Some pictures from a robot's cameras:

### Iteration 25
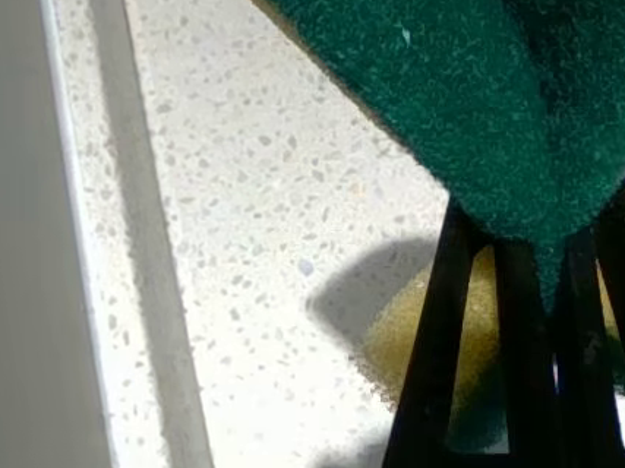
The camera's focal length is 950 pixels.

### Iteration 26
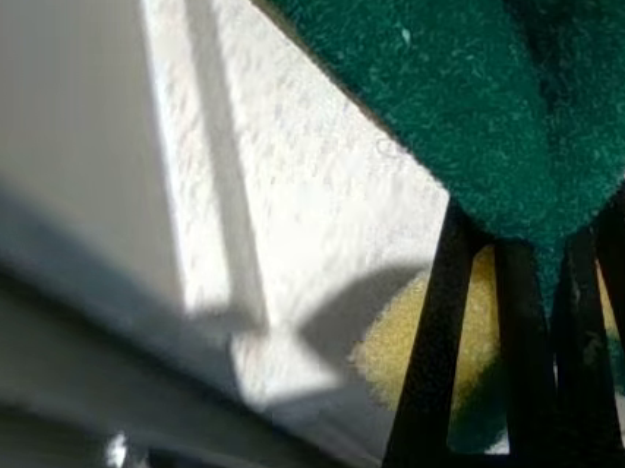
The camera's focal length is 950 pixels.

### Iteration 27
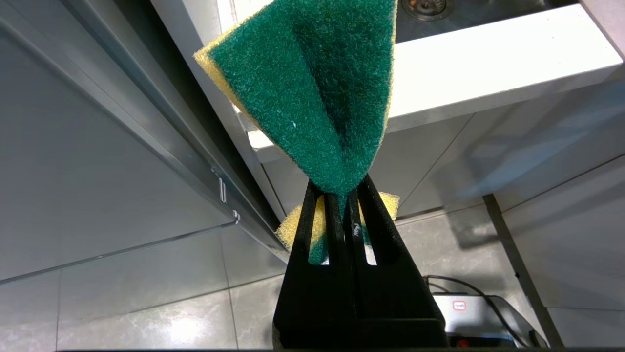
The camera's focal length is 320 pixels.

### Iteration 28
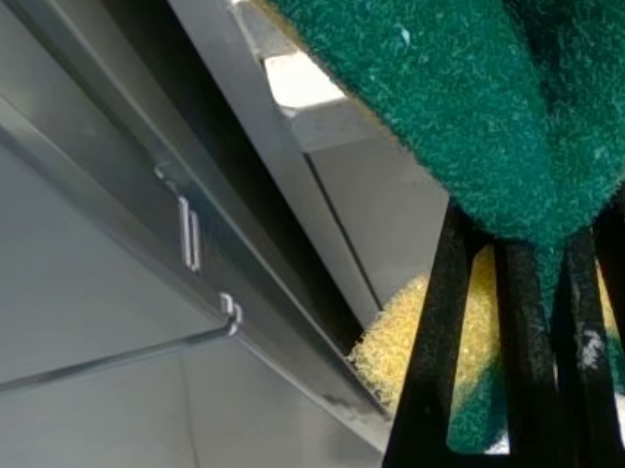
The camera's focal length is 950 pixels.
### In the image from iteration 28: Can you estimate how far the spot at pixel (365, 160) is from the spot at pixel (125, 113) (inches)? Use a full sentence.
The distance separating the spot at pixel (125, 113) and the spot at pixel (365, 160) is roughly 6.0 in.

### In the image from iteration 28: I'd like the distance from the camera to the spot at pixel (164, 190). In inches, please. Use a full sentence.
The spot at pixel (164, 190) is at a depth of 13.8 in.

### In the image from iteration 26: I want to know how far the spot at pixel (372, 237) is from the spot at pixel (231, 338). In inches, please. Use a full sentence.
The Euclidean distance from the spot at pixel (372, 237) to the spot at pixel (231, 338) measures 2.3 in.

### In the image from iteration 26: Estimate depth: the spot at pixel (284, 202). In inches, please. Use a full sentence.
The camera's distance to the spot at pixel (284, 202) comes out to 13.7 in.

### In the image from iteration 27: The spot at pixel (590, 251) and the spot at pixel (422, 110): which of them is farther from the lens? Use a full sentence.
Out of the spot at pixel (590, 251) and the spot at pixel (422, 110), the one further from the camera is the spot at pixel (590, 251).

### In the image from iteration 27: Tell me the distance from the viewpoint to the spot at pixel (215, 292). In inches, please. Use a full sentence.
The camera is separated from the spot at pixel (215, 292) by 42.5 in.

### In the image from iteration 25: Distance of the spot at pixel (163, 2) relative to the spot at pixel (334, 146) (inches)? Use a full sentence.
Measured in 3D, the distance from the spot at pixel (334, 146) to the spot at pixel (163, 2) is 4.0 in.

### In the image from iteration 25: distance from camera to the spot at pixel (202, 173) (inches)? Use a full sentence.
Along the camera's viewing axis, the spot at pixel (202, 173) is 14.5 in out.

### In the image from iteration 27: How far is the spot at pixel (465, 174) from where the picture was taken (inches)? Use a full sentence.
The spot at pixel (465, 174) has a depth from the camera of 29.6 in.

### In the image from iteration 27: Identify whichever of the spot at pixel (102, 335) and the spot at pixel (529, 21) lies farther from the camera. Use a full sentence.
Between the spot at pixel (102, 335) and the spot at pixel (529, 21), the object deeper in the scene is the spot at pixel (102, 335).

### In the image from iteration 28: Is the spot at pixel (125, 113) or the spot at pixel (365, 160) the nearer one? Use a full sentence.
Of the spot at pixel (125, 113) and the spot at pixel (365, 160), the camera is closer to the spot at pixel (125, 113).

